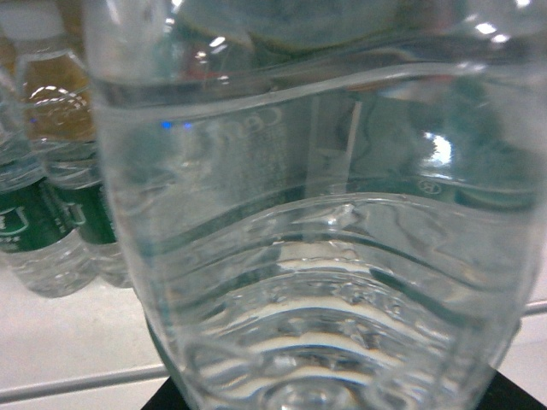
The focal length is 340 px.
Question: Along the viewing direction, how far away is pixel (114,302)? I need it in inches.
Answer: ~12.1 inches

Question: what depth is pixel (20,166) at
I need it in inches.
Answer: ~9.2 inches

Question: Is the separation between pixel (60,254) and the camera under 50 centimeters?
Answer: yes

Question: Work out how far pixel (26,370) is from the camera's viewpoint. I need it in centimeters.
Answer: ~26.0 centimeters

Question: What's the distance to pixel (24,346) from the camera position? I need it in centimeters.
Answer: ~27.5 centimeters

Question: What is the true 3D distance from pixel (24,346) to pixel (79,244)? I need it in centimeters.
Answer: ~9.0 centimeters

